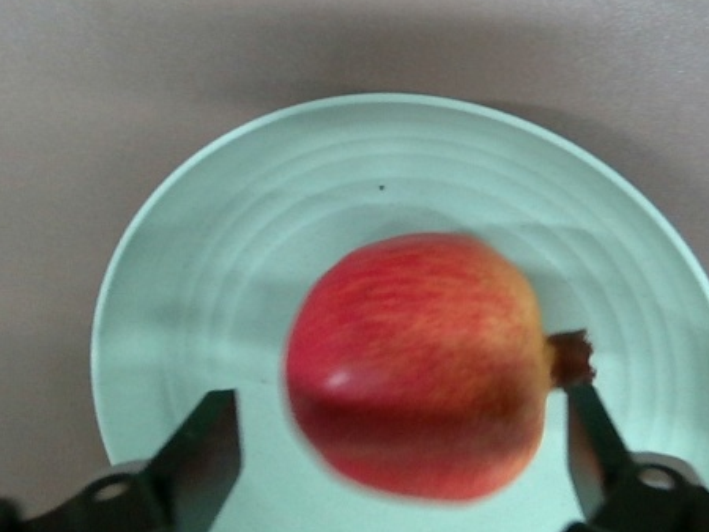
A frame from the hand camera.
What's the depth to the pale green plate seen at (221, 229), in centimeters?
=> 21.6 cm.
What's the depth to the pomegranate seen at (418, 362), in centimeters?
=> 15.1 cm.
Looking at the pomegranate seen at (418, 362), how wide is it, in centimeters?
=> Approximately 7.4 cm.
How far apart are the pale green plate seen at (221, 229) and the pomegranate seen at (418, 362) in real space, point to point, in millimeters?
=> Around 102 mm, point to point.
